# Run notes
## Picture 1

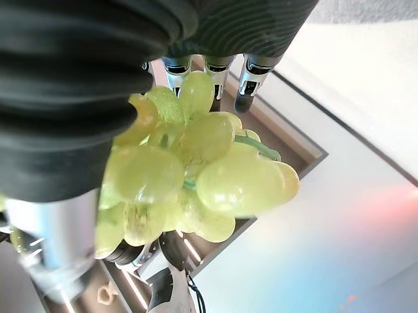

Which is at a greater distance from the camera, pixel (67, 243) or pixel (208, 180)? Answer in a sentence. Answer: That's pixel (208, 180).
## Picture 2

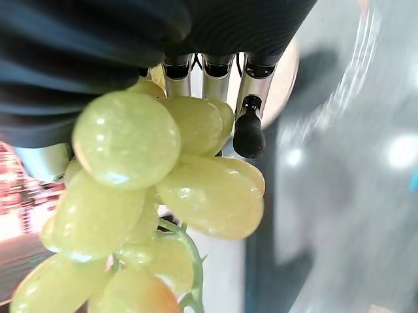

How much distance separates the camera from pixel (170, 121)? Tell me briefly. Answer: About 6.2 cm.
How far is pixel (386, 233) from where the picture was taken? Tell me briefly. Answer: Depth: 29.0 cm.
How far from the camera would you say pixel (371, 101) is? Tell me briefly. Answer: 28.8 cm, roughly.
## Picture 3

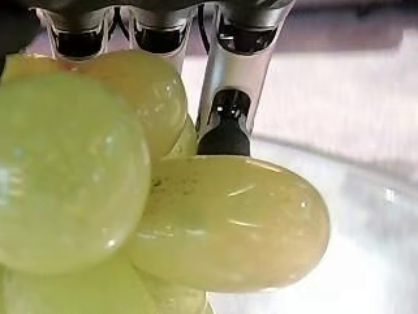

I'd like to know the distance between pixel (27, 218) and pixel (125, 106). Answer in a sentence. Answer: I'd say 2.5 cm.
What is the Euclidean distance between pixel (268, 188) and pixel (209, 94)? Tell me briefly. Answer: Around 6.3 cm.
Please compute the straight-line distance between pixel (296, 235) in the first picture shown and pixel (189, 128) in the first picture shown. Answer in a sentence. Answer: I'd say 126.0 cm.
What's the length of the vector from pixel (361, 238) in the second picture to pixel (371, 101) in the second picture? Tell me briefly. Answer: Somewhere around 20.0 cm.
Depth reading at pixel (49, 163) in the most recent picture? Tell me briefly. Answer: Roughly 5.7 cm.
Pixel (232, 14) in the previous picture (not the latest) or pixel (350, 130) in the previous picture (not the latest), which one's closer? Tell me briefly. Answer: Pixel (232, 14) in the previous picture (not the latest), it seems.
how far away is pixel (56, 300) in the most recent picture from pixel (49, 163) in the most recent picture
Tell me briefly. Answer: About 2.5 cm apart.
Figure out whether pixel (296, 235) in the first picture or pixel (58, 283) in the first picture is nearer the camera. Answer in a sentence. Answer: Pixel (58, 283) in the first picture is in front.
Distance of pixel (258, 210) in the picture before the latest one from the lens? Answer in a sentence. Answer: That's 7.9 cm.
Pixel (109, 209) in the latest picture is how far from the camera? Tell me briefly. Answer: Somewhere near 6.2 cm.
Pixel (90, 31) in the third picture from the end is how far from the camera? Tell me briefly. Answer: Roughly 4.0 cm from the viewpoint.
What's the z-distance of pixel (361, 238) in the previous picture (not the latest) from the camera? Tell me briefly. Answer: Close to 31.1 cm.
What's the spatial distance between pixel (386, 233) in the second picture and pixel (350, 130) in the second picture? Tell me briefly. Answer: approx 15.1 cm
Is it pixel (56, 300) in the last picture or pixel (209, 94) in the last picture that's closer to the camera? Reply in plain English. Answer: Pixel (56, 300) in the last picture, by the look of it.
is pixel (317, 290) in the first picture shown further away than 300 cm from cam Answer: no
